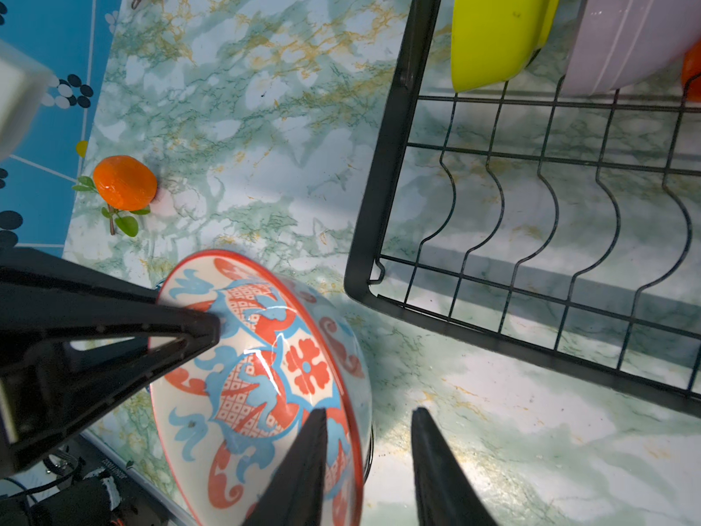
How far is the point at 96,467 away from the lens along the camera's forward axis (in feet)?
1.305

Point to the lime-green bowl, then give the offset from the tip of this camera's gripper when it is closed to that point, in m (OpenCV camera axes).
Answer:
[492,40], offset (0.080, -0.172, 0.073)

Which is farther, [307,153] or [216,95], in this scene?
[216,95]

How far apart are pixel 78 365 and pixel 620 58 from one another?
30.2 cm

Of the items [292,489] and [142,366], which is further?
[142,366]

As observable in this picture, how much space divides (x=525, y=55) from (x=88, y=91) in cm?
63.7

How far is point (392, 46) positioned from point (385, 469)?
367mm

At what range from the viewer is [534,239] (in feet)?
0.735

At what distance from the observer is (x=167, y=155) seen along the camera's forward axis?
15.59 inches

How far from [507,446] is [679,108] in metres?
0.260

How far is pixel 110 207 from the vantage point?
40.7 centimetres

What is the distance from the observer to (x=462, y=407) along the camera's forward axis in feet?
0.783

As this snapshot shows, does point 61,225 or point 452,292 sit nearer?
point 452,292

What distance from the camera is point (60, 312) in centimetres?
10.7

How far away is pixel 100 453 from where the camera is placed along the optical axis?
15.94 inches

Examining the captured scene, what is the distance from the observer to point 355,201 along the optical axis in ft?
0.939

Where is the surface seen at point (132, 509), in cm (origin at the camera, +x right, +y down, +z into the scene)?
(-25.9, 27.3, 36.5)

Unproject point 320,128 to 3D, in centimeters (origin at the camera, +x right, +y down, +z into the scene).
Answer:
(-3.0, -13.2, 30.8)
